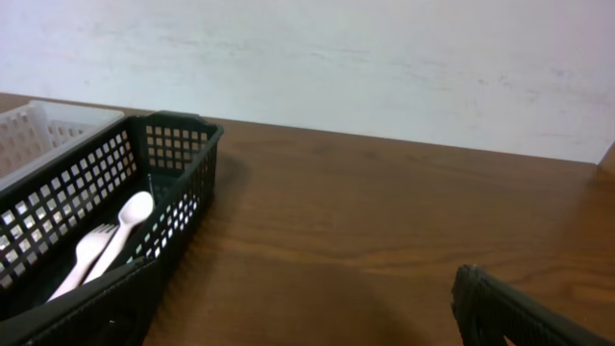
Given the white utensil at (137, 208) and the white basket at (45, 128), the closer one to the gripper is the white utensil.
